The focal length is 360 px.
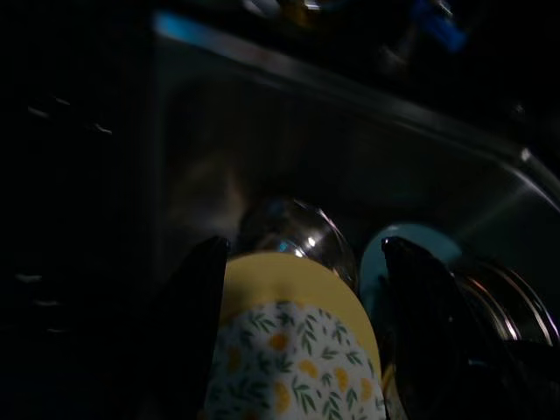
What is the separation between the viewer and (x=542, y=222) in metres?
0.445

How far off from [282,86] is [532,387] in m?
0.316

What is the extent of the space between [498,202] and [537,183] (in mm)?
50

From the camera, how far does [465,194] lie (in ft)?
1.595

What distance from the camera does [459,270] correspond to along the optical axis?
0.414m

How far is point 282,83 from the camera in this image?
334 mm

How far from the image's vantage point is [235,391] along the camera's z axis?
21.7 centimetres

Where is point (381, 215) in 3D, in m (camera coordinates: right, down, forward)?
(0.127, 0.008, 0.456)

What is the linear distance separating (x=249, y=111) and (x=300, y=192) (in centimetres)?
11.4

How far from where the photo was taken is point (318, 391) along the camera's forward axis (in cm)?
24.5

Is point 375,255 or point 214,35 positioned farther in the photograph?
point 375,255

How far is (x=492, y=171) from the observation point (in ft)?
1.555

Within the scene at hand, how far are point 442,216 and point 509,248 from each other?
0.091m

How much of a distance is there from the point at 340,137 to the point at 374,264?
0.494 feet

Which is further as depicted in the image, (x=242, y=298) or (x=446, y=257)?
(x=446, y=257)

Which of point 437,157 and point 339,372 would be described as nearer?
point 339,372

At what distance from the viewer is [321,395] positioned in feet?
0.804

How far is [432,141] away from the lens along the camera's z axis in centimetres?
42.1

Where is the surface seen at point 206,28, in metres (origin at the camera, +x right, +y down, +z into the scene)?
(-0.062, -0.146, 0.286)

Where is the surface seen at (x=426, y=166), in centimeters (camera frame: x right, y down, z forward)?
(17.8, -5.3, 44.0)

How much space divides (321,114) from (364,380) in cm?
24.6
